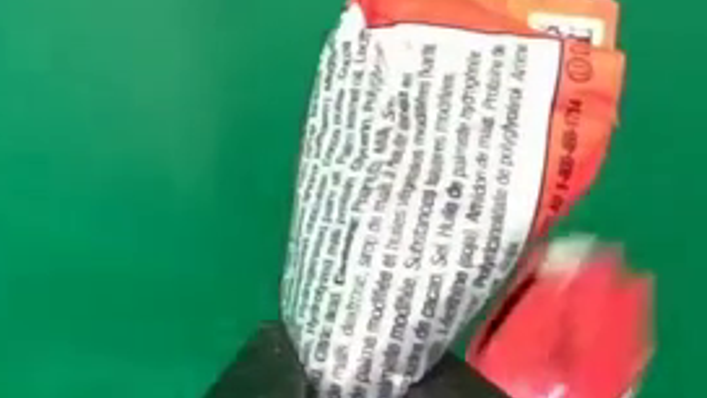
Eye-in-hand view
> How far is the surface at 510,6 away from the surface at 487,66?
Estimated: 0.008 meters.
> Distance between the surface at 562,118 and the surface at 466,128 please
My estimate is 0.010 meters.
> What's the z-distance of the surface at 113,11 from the camera?
0.140 meters.
> checking depth order, the surface at 648,297 or the surface at 487,66 nearer the camera?
The nearer one is the surface at 487,66.
> What's the camera depth reading for the surface at 261,133?
Roughly 0.147 meters from the viewpoint.
> How far back from the lens is the surface at 510,6?
Close to 0.095 meters.
> How far is the surface at 562,118 from me, looking through this camera?
Its depth is about 0.092 meters.
